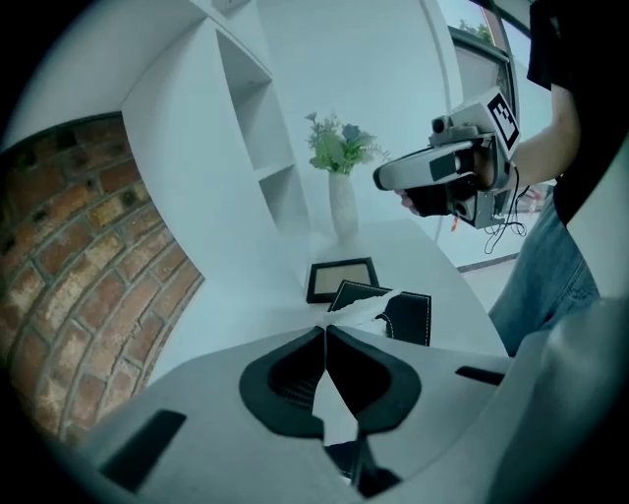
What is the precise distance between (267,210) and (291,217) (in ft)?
0.89

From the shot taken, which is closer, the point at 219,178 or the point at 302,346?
the point at 302,346

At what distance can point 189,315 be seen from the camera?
244mm

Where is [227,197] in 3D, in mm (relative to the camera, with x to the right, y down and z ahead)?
(-126, -78, 184)

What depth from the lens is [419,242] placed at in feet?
1.22

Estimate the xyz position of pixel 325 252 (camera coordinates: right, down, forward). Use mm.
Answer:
(24, 0, 412)

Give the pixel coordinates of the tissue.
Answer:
(360, 311)

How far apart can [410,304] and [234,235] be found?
271mm

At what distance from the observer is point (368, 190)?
0.49 metres

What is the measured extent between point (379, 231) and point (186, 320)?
1.832 ft

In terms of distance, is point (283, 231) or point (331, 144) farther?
point (283, 231)

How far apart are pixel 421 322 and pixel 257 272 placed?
269mm

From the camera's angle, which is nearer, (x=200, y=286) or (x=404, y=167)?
(x=404, y=167)

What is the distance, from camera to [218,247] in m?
0.24

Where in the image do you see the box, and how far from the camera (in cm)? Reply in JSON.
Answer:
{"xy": [412, 317], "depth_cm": 14.3}

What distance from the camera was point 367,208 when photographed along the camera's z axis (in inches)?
20.28

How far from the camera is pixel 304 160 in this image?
0.38m

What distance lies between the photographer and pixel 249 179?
0.17 metres

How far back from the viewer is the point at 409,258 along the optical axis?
335mm
